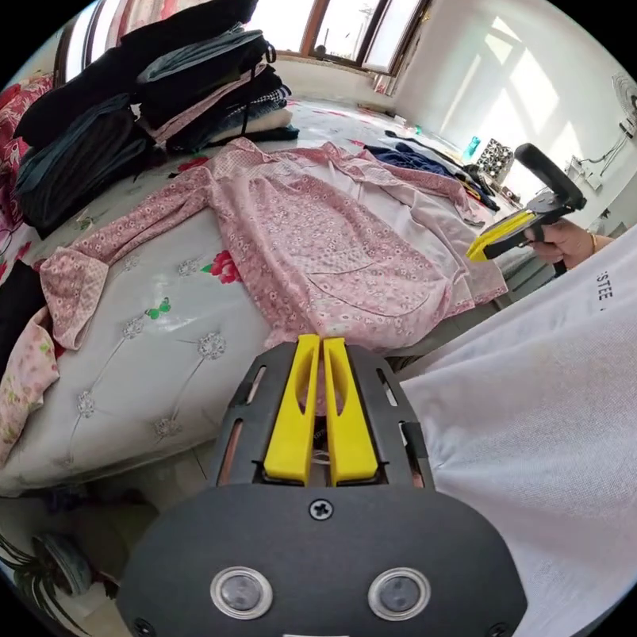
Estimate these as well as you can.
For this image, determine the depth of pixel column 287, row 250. 0.380 m
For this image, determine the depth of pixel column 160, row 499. 0.701 m
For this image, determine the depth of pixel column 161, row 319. 0.276 m
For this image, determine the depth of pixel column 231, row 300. 0.311 m
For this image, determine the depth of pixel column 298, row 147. 0.685 m
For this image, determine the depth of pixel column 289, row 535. 0.036 m
